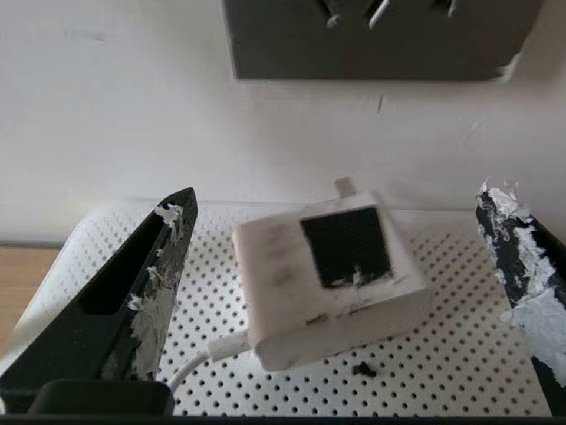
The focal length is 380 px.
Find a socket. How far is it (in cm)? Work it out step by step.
Position in the image: (376, 41)
Edge pixels: (229, 41), (526, 41)
Apparent span = 526 - 229 = 297 px
Real span ≈ 9.2 cm
Depth = focal length * real span / apparent span = 380 * 9.2 / 297 = 11.8 cm
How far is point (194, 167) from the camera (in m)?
0.171
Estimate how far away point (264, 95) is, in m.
0.142
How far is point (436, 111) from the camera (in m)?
0.144
